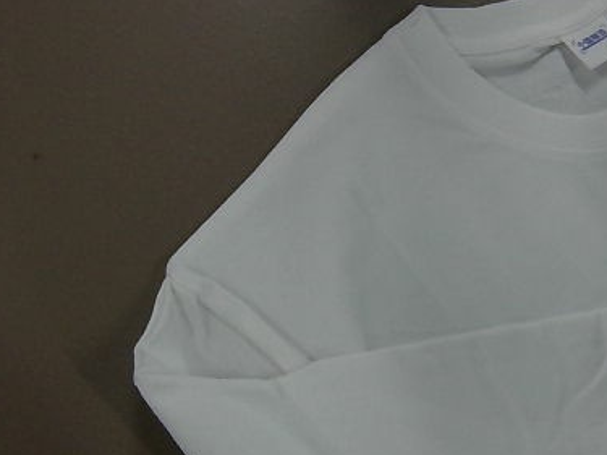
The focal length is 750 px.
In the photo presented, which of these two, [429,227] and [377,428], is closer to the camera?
[377,428]

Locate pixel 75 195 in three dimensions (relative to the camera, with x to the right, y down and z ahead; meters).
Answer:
(-0.102, -0.014, 0.349)

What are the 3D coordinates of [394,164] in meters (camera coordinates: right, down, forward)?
(0.043, -0.030, 0.359)

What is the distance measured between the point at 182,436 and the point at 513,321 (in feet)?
0.51

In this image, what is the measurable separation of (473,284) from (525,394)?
0.06m

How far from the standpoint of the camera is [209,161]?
0.36 metres

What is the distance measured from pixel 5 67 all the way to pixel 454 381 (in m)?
0.25

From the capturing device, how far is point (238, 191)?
35.1 cm

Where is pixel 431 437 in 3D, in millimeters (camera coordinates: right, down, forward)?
(55, 92, 321)

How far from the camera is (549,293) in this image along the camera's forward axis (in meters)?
0.34

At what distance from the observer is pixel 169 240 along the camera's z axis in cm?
34.5

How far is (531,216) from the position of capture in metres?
0.35

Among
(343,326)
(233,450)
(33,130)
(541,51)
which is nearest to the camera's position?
(233,450)

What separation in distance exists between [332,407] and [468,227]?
0.347 feet

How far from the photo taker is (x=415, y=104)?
0.37 metres

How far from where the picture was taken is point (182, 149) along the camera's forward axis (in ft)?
1.18

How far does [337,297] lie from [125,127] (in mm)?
126

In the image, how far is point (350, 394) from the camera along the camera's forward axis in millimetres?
325

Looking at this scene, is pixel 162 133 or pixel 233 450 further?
pixel 162 133

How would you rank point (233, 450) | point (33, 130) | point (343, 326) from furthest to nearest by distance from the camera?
point (33, 130) > point (343, 326) > point (233, 450)

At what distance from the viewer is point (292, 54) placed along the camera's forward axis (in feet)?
1.23

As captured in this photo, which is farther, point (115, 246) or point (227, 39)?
point (227, 39)

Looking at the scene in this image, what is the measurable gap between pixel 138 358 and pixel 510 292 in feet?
0.55
